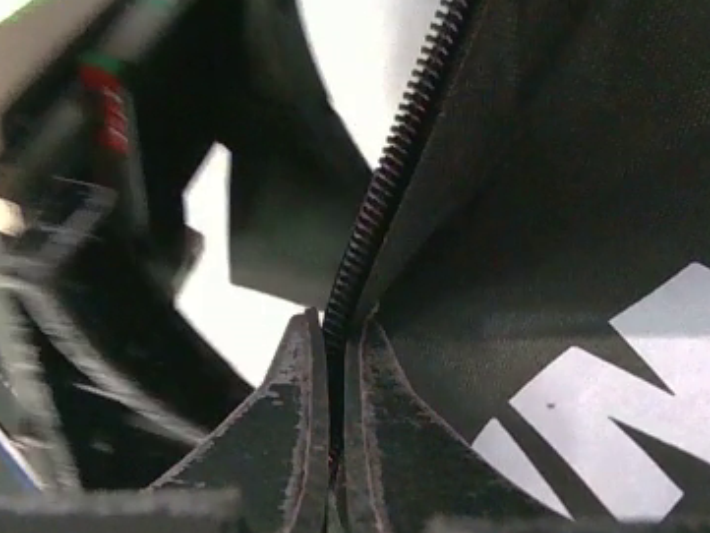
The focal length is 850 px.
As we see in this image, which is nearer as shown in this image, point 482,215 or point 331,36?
point 482,215

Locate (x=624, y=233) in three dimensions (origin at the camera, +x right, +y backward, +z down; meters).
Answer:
(0.067, -0.212, -0.008)

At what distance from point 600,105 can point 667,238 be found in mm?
37

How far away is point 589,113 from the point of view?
202 millimetres

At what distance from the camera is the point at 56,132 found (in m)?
0.15

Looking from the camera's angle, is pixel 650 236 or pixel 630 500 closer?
pixel 650 236

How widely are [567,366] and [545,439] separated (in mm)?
29

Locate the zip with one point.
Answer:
[429,101]

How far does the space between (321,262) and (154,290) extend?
0.09 meters

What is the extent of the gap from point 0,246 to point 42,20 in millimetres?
39

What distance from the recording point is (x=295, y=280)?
0.24m

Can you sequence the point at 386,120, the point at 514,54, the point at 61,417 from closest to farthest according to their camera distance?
1. the point at 61,417
2. the point at 514,54
3. the point at 386,120

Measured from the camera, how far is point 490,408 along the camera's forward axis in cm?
25.5

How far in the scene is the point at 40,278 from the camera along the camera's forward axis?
0.432ft

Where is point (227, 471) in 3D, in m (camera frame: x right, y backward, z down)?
(-0.012, -0.082, 0.020)

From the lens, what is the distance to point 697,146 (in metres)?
0.20

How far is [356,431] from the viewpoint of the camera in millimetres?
94

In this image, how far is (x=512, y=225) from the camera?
0.725 feet
